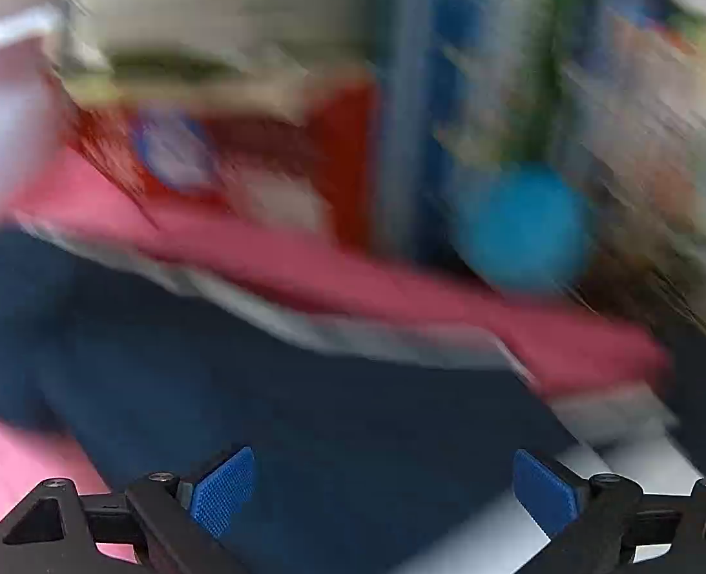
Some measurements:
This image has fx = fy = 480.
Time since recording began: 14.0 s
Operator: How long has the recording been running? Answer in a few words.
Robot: 14.0 s
Operator: I want to know how far the surface at (101, 502) is from the camera. [metres] Digits only.
Robot: 0.07
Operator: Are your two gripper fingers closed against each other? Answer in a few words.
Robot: no, they're apart
Operator: depth of the surface at (49, 331)
[metres] Digits only.
Robot: 0.33
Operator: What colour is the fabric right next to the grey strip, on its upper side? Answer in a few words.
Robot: pinkish red
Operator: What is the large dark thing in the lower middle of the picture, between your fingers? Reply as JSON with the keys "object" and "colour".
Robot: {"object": "cloth or garment", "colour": "navy blue"}
Operator: Which of the surface at (394, 460) and the surface at (0, 372) is at the front, depth-wise?
Robot: surface at (394, 460)
Operator: Camera distance of the navy garment at (311, 410)? [metres] Digits only.
Robot: 0.28
